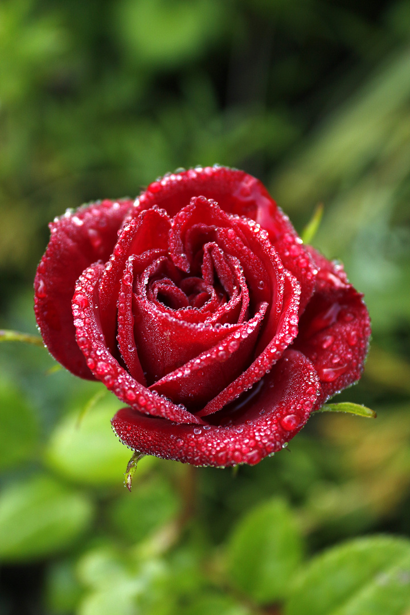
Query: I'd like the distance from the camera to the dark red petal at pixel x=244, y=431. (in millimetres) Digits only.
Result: 137
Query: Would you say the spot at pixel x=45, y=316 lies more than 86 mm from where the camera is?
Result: Yes.
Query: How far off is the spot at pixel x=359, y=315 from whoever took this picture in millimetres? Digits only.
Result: 157
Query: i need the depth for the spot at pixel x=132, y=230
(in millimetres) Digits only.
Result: 147
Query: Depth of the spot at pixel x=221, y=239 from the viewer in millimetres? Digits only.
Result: 151
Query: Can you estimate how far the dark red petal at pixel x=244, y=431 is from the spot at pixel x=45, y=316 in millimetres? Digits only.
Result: 46
